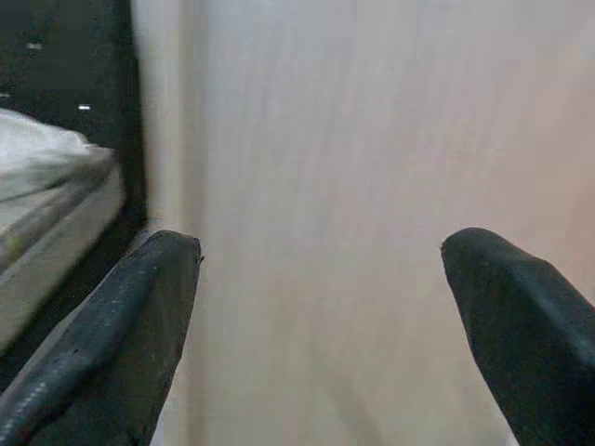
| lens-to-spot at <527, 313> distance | 6.7cm. |
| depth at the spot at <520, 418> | 7.0cm. |
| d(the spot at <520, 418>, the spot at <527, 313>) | 2.0cm. |
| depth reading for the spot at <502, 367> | 7.5cm. |
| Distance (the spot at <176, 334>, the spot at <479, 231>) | 7.7cm. |
